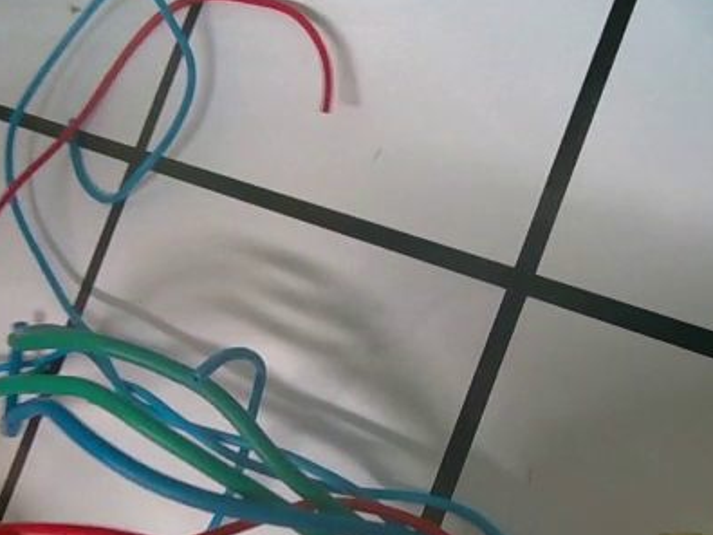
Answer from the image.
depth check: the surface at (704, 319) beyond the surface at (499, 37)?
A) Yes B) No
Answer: B) No
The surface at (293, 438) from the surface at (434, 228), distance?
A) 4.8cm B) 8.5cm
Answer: A) 4.8cm
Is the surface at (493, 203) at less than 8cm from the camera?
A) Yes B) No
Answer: B) No
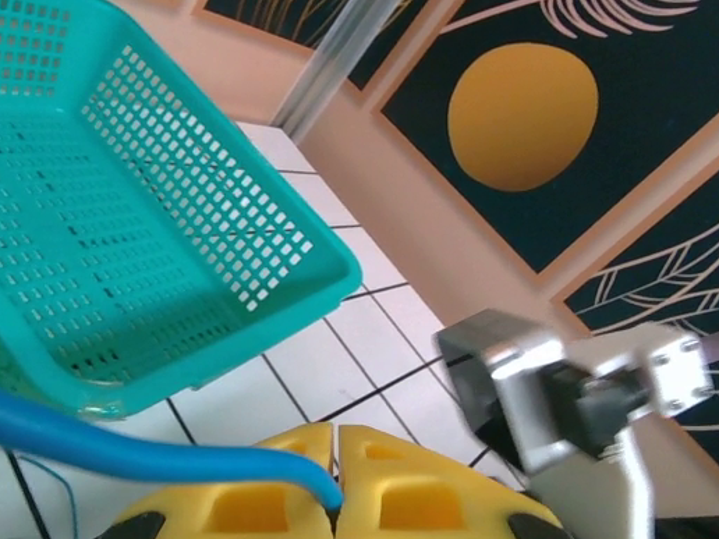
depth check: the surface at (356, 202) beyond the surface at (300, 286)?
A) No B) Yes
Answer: B) Yes
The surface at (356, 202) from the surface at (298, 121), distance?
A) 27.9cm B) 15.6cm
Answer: B) 15.6cm
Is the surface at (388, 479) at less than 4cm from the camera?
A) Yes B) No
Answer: B) No
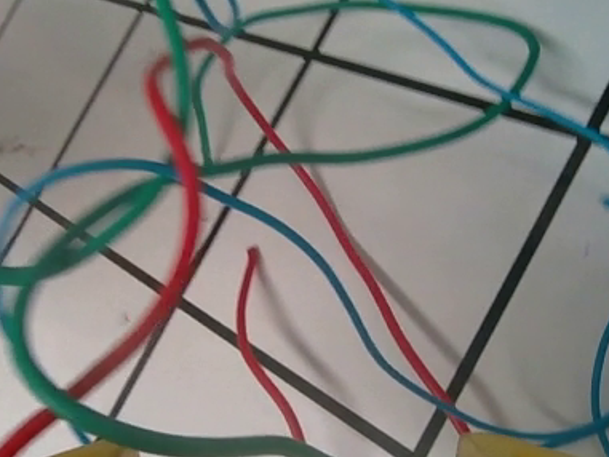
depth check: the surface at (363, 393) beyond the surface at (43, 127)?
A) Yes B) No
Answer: B) No
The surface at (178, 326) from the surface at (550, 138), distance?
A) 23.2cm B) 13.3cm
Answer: B) 13.3cm
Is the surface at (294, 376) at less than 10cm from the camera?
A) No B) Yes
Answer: A) No
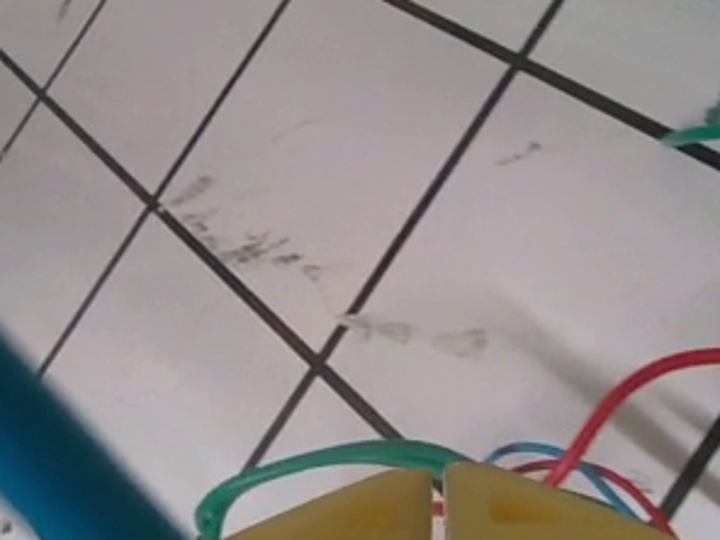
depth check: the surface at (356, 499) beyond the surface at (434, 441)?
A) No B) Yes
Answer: A) No
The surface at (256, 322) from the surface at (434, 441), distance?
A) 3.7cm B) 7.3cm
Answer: B) 7.3cm
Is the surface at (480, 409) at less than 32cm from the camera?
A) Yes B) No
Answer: A) Yes
